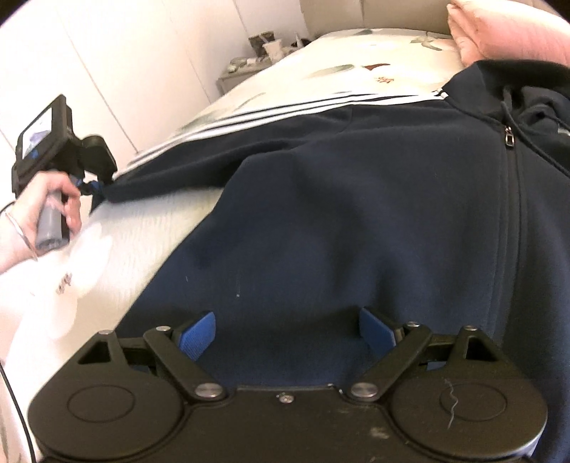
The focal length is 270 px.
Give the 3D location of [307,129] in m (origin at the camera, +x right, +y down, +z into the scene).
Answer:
(0.020, -0.132, 0.271)

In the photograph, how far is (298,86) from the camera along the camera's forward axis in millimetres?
435

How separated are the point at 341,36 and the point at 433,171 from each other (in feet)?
3.006

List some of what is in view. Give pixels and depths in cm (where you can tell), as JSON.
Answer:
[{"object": "navy zip-up hooded jacket", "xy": [356, 199], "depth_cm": 18.6}, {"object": "pink pillow", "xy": [505, 32]}]

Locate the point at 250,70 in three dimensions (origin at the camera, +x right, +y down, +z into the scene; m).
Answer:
(-0.186, -0.859, 1.059)

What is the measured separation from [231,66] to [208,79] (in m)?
0.143

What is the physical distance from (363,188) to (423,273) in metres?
0.080

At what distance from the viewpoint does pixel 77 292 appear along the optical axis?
24.3 centimetres

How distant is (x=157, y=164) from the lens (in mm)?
335

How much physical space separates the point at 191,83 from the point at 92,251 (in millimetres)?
1186

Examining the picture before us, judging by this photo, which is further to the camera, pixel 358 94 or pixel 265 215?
pixel 358 94

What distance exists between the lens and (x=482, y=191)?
16.4cm

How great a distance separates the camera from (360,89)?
0.365 m

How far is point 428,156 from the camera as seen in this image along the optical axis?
0.200 meters

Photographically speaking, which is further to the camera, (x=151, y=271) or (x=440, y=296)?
(x=151, y=271)

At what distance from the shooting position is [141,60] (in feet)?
2.696

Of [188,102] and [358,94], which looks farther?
[188,102]

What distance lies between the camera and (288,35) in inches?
43.07
